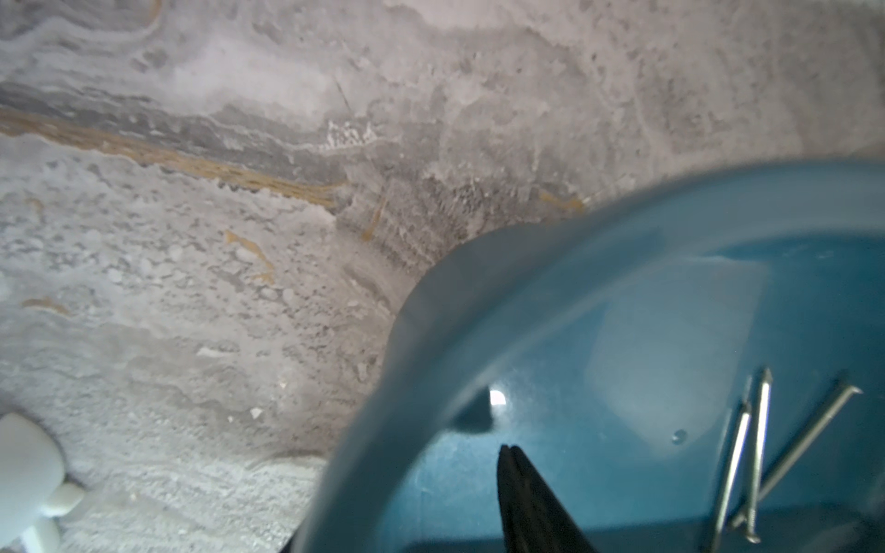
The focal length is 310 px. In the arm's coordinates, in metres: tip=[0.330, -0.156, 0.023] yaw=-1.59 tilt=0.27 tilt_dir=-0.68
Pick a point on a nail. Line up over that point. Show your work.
Nail: at (726, 485)
Spot straight below the gripper: (435, 451)
Error right in the image ~ 0.117 m
Error up in the image ~ -0.032 m
Image right, in the arm's axes = (cos(yaw), sin(yaw)) = (cos(-1.59), sin(-1.59)) = (-0.019, -1.000)
Image up, in the arm's axes = (-sin(yaw), cos(yaw)) = (1.000, -0.019)
Move = error right * image right + error up * image up = 0.117 * (-0.019, -1.000) + (-0.032) * (1.000, -0.019) = (-0.034, -0.116) m
New position = tip + move = (0.330, -0.156) + (-0.034, -0.116) = (0.296, -0.272) m
Length of the move = sqrt((-0.034)**2 + (-0.116)**2) = 0.121 m
Lined up already (within 0.02 m)? 0.121 >= 0.02, so no
